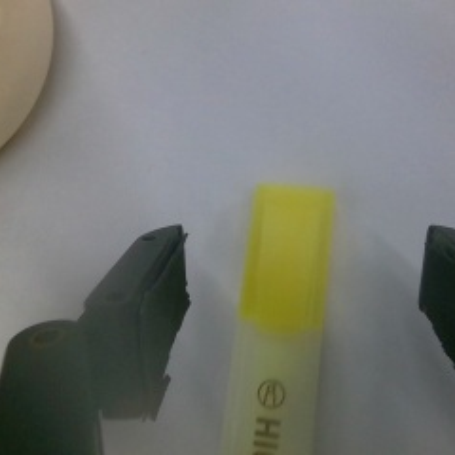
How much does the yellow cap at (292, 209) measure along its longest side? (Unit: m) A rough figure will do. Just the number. 0.04
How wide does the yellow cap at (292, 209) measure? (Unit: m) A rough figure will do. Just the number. 0.02
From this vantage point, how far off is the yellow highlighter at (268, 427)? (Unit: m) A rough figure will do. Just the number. 0.12
